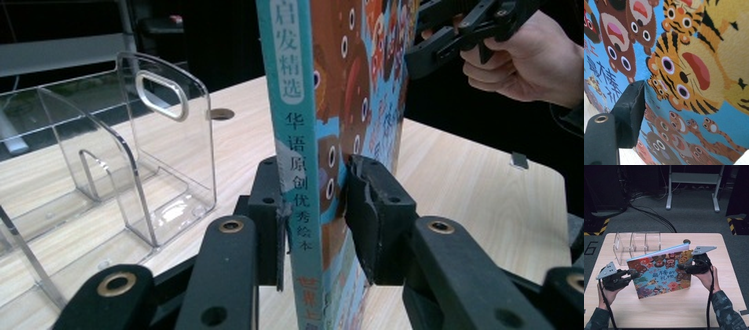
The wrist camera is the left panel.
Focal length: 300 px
1. From where the camera stands, is the point at (315, 68) or the point at (146, 159) closer?
point at (315, 68)
2. Give me the direct distance from the point at (315, 68) to the upright book at pixel (324, 103). Give it in mm. Roughly is fine. Leave out the unit.
11
3. What's the camera's distance to the point at (303, 170)? Give it in mm. Roughly is fine. Leave out the unit.
75
4. Camera-to-point at (226, 230) range? Give it in mm. Roughly is fine. Leave out the unit.
68
5. Depth of the point at (92, 111) from the viewer? Give it in mm. Roughly is fine. Leave out the unit.
330
6. How far into the scene is the upright book at pixel (324, 103), counting from the camera? Give it in mm. Roughly is fine. Leave out the unit.
72
7. Distance from the point at (303, 170) to the point at (146, 159)? Give it in mm. Roughly is fine. Leave out the unit.
364
